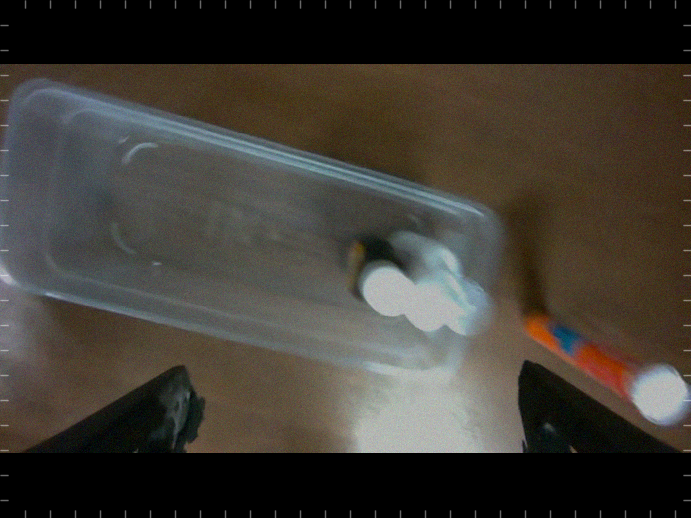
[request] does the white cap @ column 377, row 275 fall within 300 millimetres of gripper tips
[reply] yes
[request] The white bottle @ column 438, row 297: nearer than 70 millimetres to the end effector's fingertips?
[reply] no
